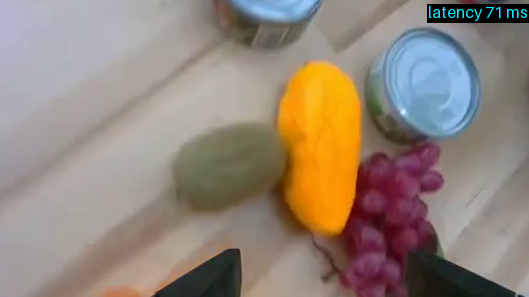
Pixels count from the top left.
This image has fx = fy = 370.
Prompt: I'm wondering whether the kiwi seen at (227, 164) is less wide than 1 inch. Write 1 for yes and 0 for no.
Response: 0

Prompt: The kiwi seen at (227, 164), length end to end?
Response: 2.7 inches

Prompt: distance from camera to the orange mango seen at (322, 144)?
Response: 8.8 inches

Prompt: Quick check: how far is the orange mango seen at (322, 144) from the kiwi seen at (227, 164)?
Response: 2.3 inches

